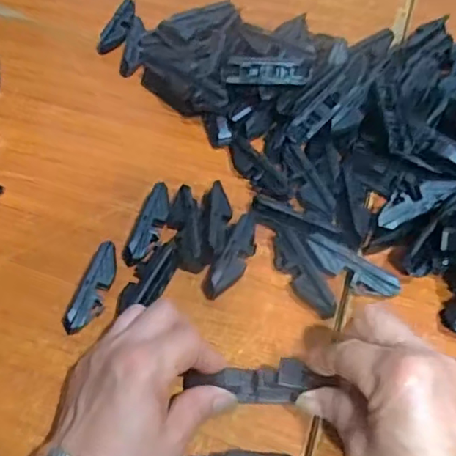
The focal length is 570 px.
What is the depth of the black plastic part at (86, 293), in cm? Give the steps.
Edge pixels: (112, 242), (69, 334)
Actual size ≈ 7.4 cm
Apparent size = sqrt((112 - 69)^2 + (334 - 242)^2) = 102 px
Distance from the camera = focal length * actual size / apparent size = 570 * 7.4 / 102 = 41.4 cm
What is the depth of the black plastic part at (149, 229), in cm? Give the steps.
Edge pixels: (164, 182), (128, 266)
Actual size ≈ 7.2 cm
Apparent size = sqrt((164 - 128)^2 + (266 - 182)^2) = 91 px
Distance from the camera = focal length * actual size / apparent size = 570 * 7.2 / 91 = 45.1 cm
